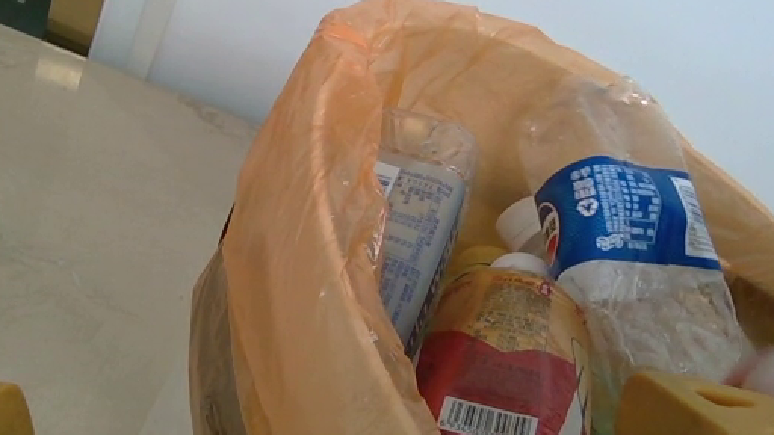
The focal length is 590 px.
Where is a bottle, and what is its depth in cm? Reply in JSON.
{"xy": [626, 233], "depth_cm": 20.8}
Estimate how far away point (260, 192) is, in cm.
14.4
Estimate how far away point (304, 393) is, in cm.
10.9
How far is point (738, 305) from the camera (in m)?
0.27
